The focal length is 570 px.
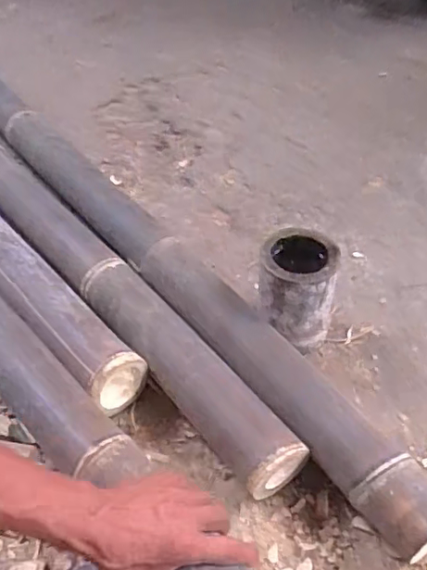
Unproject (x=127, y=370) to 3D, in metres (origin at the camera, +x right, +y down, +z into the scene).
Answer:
(-0.107, 0.106, 0.691)

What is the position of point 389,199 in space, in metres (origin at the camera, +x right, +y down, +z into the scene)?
(0.301, -0.143, 0.998)

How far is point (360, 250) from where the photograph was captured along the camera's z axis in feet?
2.972

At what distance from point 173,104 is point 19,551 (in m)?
0.941

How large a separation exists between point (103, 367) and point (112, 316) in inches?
4.64

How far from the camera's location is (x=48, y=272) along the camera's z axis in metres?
0.815

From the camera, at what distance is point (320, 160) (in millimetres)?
1038

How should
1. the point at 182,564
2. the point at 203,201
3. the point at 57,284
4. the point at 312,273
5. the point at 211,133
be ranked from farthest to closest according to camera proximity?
the point at 211,133
the point at 203,201
the point at 57,284
the point at 312,273
the point at 182,564

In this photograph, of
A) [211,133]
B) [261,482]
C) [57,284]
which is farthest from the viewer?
[211,133]

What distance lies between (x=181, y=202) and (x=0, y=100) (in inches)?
18.13

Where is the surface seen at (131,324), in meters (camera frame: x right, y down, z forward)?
(-0.107, 0.053, 0.736)

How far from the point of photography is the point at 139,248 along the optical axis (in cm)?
84.8

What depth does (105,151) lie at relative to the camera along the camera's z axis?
45.35 inches

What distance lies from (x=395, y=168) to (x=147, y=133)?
48.5 centimetres

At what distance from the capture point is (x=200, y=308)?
77.8cm

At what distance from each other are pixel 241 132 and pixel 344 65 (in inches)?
12.80

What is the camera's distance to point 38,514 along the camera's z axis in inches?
17.08

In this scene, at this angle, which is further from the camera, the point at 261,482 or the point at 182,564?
the point at 261,482

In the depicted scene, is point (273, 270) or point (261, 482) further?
point (273, 270)

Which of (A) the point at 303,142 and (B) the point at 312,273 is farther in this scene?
(A) the point at 303,142

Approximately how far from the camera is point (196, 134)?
117.0cm

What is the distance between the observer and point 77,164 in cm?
97.0

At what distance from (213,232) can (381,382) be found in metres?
0.390
